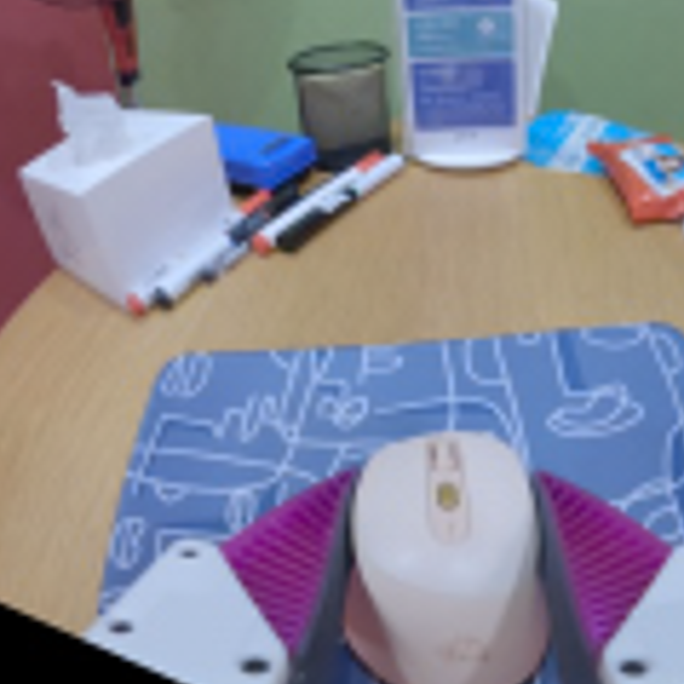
Please verify whether the lens is less than 20 inches from the grey mouse mat near (445, 416).
=> Yes.
How far is the white tissue box near (123, 204) from where the picture was taken?
=> 11.5 inches.
i need the depth for the white standing card near (468, 54)
=> 13.5 inches.
